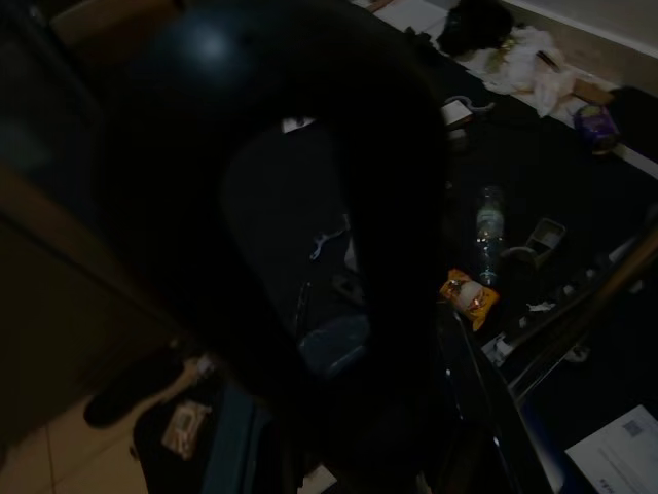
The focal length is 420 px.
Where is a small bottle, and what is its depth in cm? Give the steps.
Pixel: (489, 242)
Edges: (476, 236), (503, 236)
Span in the image = 503 - 476 = 27 px
True span ≈ 4.6 cm
Distance from the camera = focal length · true span / span in the image = 420 · 4.6 / 27 = 71.6 cm
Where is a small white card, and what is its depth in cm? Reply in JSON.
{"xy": [618, 457], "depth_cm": 57.0}
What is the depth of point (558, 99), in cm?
94.0
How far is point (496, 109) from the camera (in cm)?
98.0
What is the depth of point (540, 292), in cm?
71.8
